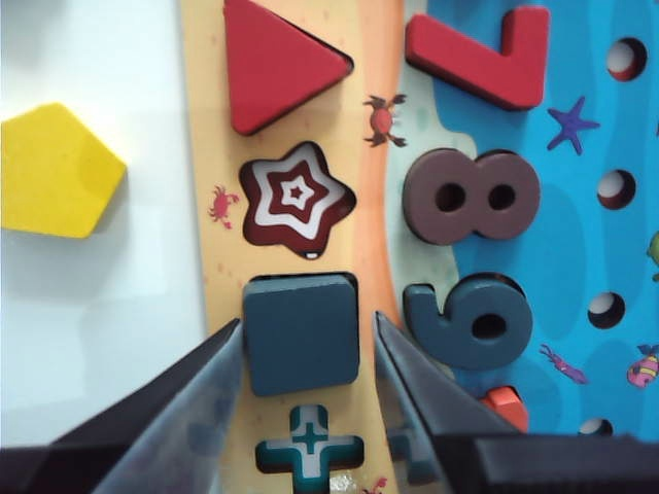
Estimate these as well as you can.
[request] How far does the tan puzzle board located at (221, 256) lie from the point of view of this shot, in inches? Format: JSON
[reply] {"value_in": 5.6}
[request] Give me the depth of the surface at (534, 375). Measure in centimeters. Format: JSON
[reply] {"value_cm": 15.6}
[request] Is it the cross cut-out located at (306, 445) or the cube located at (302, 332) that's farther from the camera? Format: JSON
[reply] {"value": "cross cut-out"}
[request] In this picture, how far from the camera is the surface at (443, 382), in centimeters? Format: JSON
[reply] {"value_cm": 7.6}
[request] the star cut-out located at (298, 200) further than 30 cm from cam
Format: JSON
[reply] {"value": false}
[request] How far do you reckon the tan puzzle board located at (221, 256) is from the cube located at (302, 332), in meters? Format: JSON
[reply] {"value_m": 0.037}
